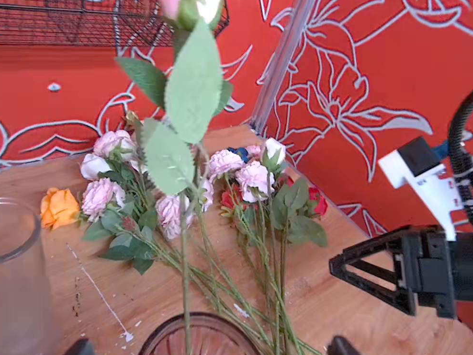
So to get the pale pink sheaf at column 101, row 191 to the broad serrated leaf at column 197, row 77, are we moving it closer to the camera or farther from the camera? closer
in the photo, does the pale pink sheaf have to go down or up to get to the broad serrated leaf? up
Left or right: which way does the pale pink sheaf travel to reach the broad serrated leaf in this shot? right
